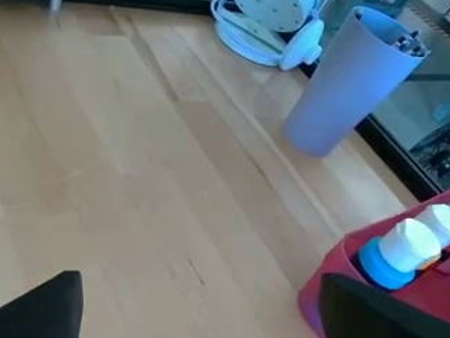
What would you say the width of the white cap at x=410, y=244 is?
about 0.031 metres

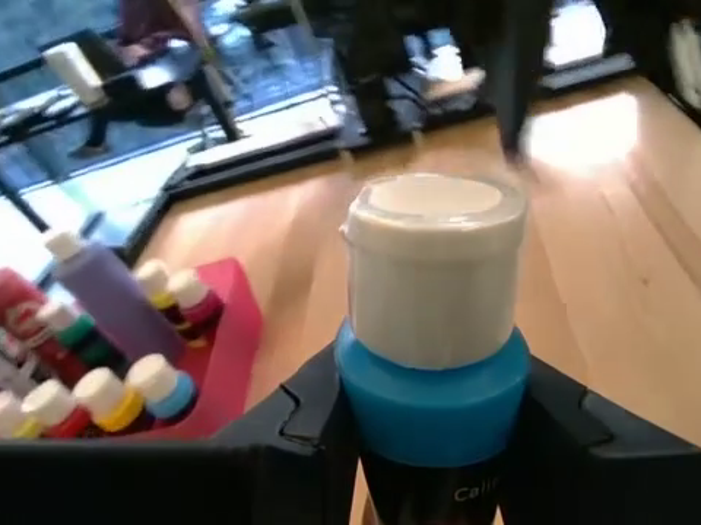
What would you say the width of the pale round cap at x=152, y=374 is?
about 0.033 metres

